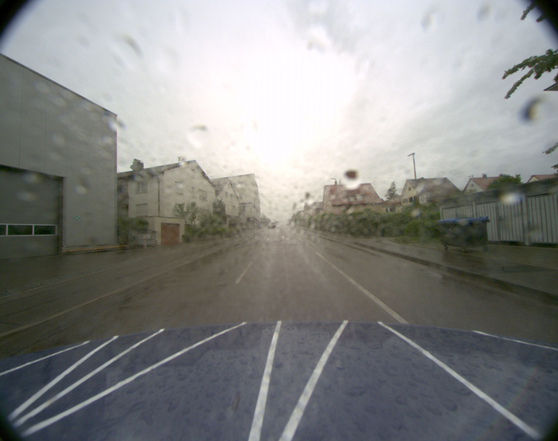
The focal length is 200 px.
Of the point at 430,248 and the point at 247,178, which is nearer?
the point at 430,248

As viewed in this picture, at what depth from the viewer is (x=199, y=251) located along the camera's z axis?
41.7 ft

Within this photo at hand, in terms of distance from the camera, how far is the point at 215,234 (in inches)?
828

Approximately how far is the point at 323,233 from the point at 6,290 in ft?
71.1

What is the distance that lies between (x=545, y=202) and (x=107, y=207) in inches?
930

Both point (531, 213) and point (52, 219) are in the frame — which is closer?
point (531, 213)

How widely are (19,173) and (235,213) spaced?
1416 inches

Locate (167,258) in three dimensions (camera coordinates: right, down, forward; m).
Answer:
(-5.92, 1.87, 10.31)

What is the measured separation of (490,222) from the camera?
23.1ft

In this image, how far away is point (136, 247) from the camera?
1481 cm

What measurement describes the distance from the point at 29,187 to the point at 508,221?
78.6ft

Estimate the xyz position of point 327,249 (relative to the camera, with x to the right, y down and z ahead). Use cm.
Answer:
(271, 156, 1124)

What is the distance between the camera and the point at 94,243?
14037mm

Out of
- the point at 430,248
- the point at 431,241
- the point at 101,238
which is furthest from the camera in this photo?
the point at 101,238

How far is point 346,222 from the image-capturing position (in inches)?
799

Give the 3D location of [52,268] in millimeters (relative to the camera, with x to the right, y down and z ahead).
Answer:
(-9681, 1945, 8332)

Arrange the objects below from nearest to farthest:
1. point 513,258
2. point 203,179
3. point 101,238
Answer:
point 513,258, point 101,238, point 203,179

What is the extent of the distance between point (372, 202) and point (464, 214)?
32524 mm

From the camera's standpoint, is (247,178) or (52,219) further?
(247,178)

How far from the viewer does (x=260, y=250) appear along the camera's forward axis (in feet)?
40.0

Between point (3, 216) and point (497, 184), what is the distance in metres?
57.3

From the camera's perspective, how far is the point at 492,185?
34266mm

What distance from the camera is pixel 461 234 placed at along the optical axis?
23.9 ft
